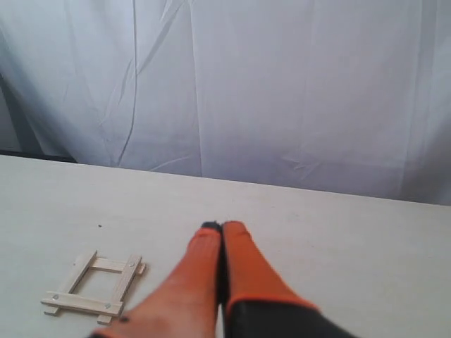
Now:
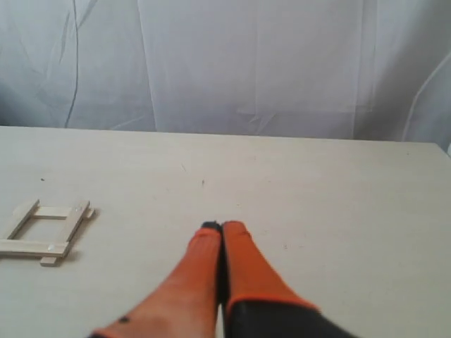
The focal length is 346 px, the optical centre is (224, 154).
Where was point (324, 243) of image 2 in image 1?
[366, 327]
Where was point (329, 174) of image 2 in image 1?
[374, 241]
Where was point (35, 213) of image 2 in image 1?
[93, 265]
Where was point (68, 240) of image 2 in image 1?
[121, 299]
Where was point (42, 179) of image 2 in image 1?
[99, 226]
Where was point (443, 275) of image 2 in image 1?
out of view
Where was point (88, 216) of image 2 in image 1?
[140, 272]
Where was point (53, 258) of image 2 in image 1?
[109, 317]
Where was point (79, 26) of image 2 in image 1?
[138, 73]
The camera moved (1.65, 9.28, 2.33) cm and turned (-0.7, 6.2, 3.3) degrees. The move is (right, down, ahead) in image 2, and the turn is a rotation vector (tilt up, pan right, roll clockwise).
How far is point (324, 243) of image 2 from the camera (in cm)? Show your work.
In image 1: (366, 327)
Lens distortion: small
Corrected for the turn = (366, 327) rotated by (0.7, -6.2, -3.3) degrees = (332, 308)
Parallax in y = 308 - 243 = 65 px
Pixels from centre = 308 - 154 = 154 px
Depth = (focal length * move down - pixels from centre * move ahead) / parallax = (346 * 9.28 - 154 * 2.33) / 65 = (3210.88 - 358.82) / 65 = 2852.06 / 65 = 43.9 cm
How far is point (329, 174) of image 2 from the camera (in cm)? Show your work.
In image 1: (374, 241)
Lens distortion: small
Corrected for the turn = (374, 241) rotated by (0.7, -6.2, -3.3) degrees = (335, 226)
Parallax in y = 226 - 174 = 52 px
Pixels from centre = 226 - 154 = 72 px
Depth = (focal length * move down - pixels from centre * move ahead) / parallax = (346 * 9.28 - 72 * 2.33) / 52 = (3210.88 - 167.76) / 52 = 3043.12 / 52 = 58.5 cm
